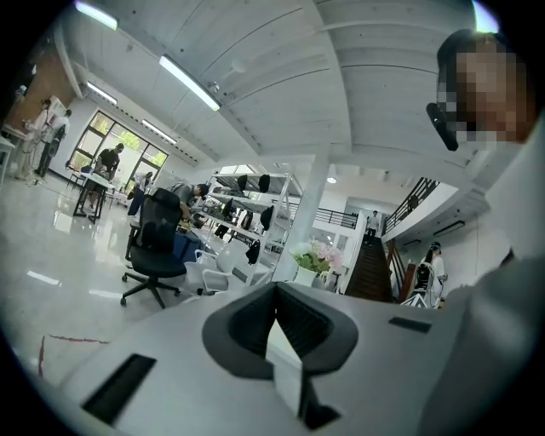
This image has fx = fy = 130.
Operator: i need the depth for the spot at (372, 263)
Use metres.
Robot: 3.44m
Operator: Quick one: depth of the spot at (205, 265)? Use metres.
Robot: 1.42m
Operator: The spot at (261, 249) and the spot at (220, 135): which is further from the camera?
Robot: the spot at (220, 135)
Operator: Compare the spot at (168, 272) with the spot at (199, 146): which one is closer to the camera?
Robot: the spot at (168, 272)
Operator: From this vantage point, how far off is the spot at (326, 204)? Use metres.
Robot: 6.87m
